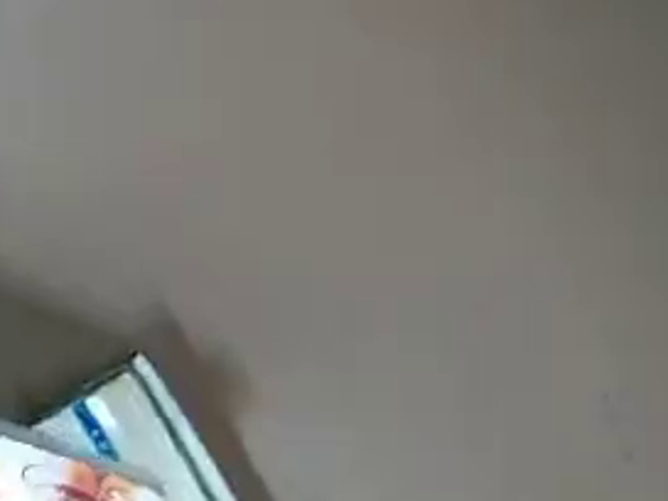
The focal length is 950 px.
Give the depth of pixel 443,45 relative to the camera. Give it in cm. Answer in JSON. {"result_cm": 41.3}
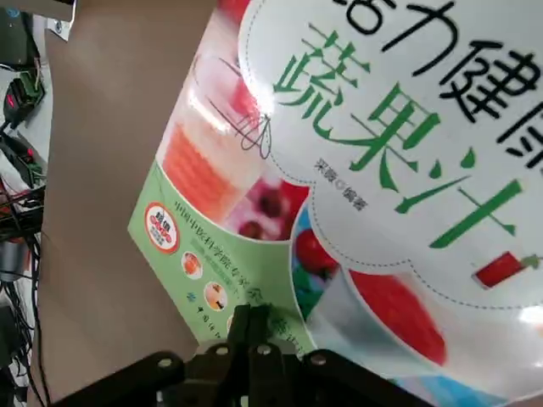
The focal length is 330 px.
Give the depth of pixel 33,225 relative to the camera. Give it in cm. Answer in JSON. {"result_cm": 42.9}
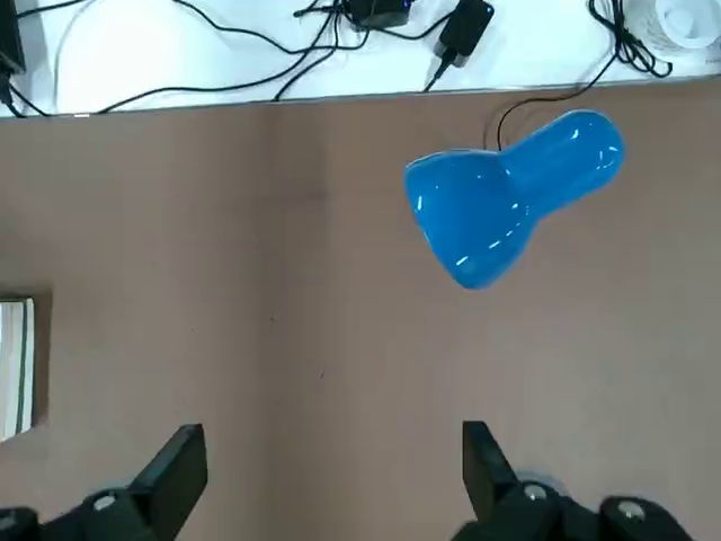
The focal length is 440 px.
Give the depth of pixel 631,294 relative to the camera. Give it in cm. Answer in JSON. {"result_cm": 60.2}
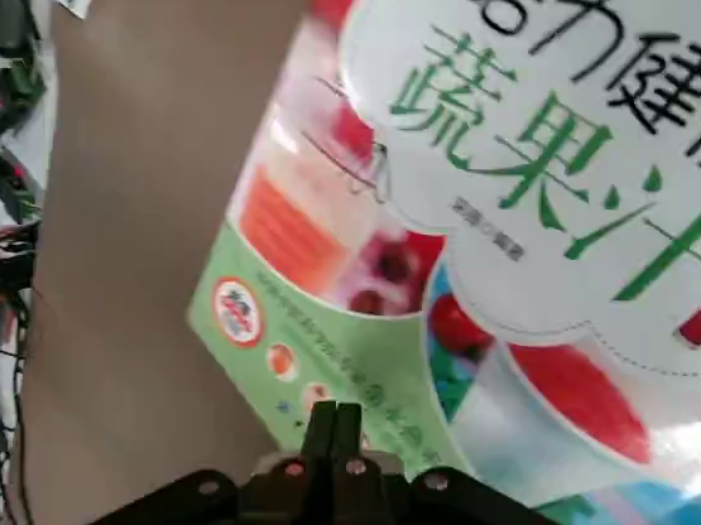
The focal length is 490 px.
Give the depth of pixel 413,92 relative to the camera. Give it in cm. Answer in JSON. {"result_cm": 14.3}
